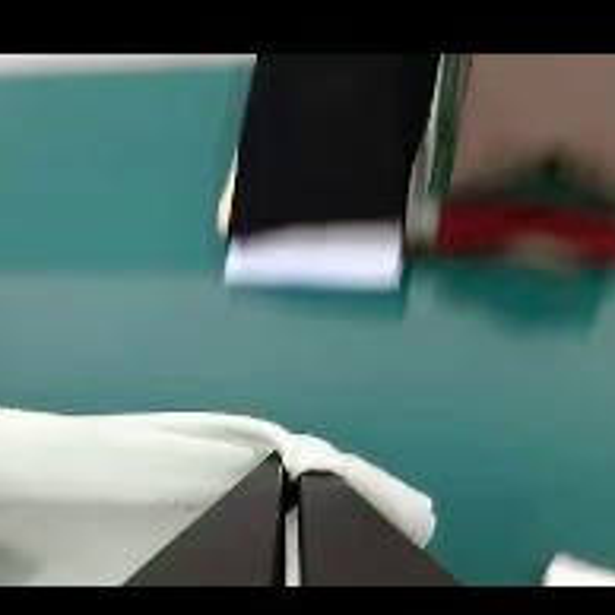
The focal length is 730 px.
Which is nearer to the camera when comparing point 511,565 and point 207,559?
point 207,559

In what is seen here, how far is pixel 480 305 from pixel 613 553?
0.805ft

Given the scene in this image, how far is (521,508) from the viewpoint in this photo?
1.917 ft

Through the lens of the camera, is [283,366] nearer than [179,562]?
No

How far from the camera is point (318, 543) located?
11.9 centimetres

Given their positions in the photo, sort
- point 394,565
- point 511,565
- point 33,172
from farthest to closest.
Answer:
point 33,172, point 511,565, point 394,565

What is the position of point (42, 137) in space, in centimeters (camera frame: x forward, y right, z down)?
(90.7, -33.2, -21.3)

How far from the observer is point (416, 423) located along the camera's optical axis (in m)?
0.636

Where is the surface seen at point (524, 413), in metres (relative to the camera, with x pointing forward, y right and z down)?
(0.631, 0.185, 0.091)

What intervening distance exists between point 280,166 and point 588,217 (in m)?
0.300

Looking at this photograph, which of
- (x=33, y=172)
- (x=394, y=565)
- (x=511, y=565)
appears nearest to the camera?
(x=394, y=565)

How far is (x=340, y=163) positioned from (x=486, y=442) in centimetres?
31.8

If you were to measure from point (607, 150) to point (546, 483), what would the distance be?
0.302 m

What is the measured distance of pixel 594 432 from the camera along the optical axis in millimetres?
614

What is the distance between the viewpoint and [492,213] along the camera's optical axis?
712 millimetres

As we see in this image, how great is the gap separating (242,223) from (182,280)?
0.283 ft

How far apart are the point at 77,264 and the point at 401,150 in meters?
0.363

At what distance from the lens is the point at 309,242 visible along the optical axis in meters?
0.739

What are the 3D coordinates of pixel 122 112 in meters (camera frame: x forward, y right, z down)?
(0.918, -0.233, -0.245)

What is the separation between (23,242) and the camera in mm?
810

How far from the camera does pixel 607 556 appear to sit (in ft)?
1.827

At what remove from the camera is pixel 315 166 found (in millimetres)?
760

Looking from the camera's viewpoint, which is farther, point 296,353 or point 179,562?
point 296,353
